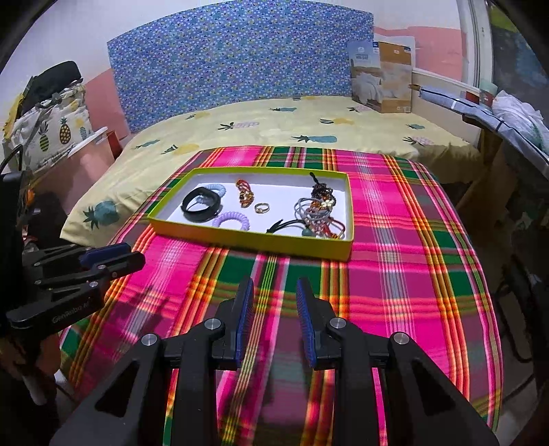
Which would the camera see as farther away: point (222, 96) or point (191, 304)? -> point (222, 96)
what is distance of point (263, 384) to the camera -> around 14.3 centimetres
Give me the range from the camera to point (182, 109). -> around 120.4 centimetres
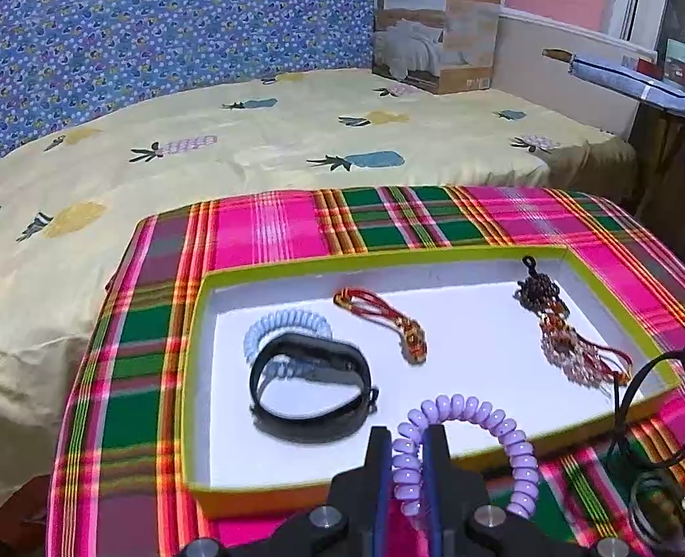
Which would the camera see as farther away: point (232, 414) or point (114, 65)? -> point (114, 65)
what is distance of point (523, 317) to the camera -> around 26.6 centimetres
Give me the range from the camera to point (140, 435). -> around 19.0 centimetres
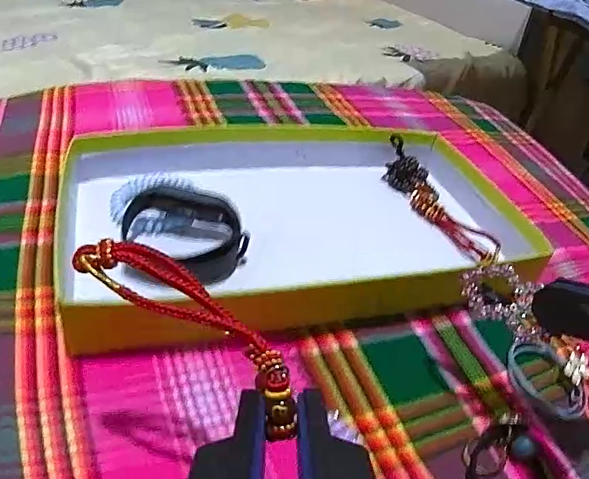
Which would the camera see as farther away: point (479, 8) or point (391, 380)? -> point (479, 8)
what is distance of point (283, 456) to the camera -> around 17.3 centimetres
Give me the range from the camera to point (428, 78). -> around 91.0 centimetres
